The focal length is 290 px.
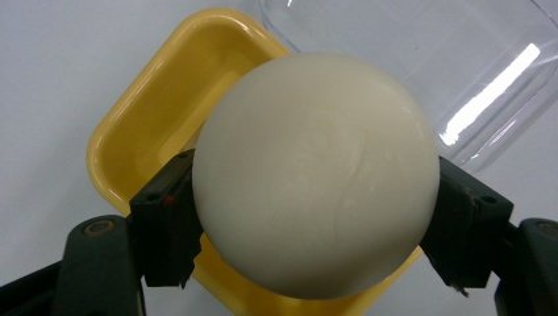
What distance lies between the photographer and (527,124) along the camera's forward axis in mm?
139

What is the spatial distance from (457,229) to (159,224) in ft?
0.238

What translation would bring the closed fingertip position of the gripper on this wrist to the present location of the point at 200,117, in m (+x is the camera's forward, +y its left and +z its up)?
(0.024, 0.047, 0.027)

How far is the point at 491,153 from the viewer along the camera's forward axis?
0.141m

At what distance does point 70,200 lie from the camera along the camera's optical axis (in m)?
0.156

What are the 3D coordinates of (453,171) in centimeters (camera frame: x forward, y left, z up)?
(7.9, -4.9, -0.4)

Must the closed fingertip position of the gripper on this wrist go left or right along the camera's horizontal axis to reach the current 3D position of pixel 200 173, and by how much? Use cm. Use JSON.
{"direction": "left", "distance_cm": 3.0}

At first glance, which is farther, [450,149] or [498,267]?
[450,149]

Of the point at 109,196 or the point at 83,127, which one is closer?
the point at 109,196

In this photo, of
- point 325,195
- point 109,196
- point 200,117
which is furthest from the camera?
point 200,117

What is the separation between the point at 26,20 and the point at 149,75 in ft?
0.330

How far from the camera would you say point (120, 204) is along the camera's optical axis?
0.376ft

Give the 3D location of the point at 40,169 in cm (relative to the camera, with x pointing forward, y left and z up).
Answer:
(15.5, 13.1, -0.6)

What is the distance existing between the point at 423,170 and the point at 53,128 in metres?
0.179

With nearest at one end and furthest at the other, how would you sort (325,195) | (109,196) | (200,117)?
(325,195) < (109,196) < (200,117)

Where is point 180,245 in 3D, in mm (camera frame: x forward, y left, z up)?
(73, 25, -22)

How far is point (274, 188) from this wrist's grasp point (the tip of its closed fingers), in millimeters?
49

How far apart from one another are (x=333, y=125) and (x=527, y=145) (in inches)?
5.26

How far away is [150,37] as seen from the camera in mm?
146

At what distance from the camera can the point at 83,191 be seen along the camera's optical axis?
0.155 meters

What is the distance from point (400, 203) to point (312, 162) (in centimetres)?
2.3

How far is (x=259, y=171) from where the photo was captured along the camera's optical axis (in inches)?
2.61

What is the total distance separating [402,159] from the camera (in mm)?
66

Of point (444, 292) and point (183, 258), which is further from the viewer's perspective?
point (444, 292)

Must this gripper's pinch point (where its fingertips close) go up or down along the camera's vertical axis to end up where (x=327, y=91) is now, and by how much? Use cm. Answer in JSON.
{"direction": "up", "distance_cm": 2.3}

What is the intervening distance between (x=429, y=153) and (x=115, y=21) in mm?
159

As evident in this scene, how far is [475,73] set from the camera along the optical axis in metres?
0.138
